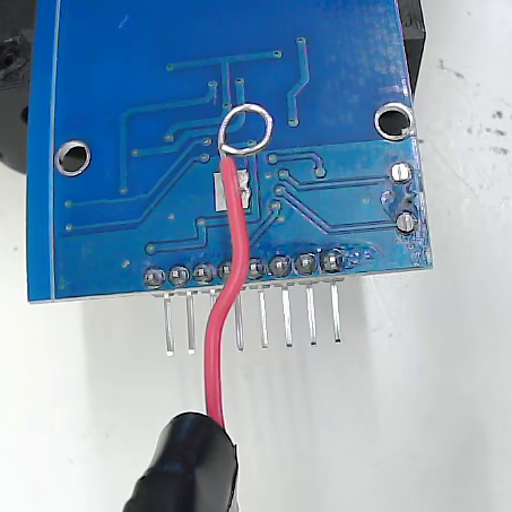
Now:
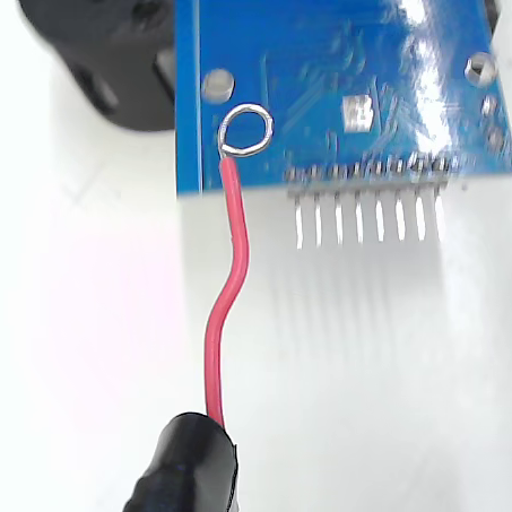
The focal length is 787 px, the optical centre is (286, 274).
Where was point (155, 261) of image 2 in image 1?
[54, 324]
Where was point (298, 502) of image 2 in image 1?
out of view
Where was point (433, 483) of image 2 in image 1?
out of view
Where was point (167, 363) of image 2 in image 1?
[71, 436]
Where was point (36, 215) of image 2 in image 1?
out of view
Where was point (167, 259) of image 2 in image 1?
[66, 322]
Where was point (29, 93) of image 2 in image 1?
out of view
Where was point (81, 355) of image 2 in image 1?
out of view
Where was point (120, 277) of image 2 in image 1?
[19, 342]
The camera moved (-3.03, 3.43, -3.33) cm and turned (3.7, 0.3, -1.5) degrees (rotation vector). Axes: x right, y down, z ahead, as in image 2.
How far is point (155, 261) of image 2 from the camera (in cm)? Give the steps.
In image 1: (54, 324)
Lens distortion: too large to triangulate
Estimated depth: about 27.2 cm
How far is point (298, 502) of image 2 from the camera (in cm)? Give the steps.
In image 1: out of view, so can't triangulate
Estimated depth: about 25.2 cm
